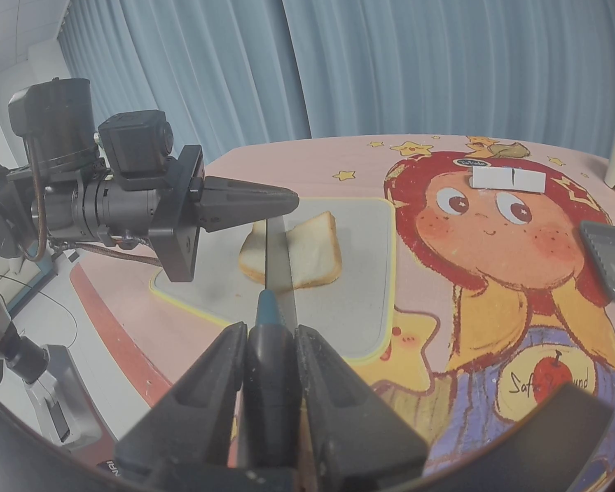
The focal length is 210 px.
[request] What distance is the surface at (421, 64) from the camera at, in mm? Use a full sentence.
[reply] From the viewpoint of this photo, the surface at (421, 64) is 624 millimeters away.
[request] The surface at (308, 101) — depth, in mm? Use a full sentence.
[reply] The distance from the camera to the surface at (308, 101) is 848 millimeters.
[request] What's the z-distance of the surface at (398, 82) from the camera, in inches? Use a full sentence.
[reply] From where the picture was taken, the surface at (398, 82) is about 27.6 inches away.
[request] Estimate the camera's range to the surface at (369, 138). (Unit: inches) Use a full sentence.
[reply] The surface at (369, 138) sits 18.0 inches from the camera.
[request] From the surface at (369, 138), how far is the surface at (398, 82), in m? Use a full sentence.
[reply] The vector from the surface at (369, 138) to the surface at (398, 82) has a length of 0.531 meters.
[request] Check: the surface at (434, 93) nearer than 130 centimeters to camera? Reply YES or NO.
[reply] YES
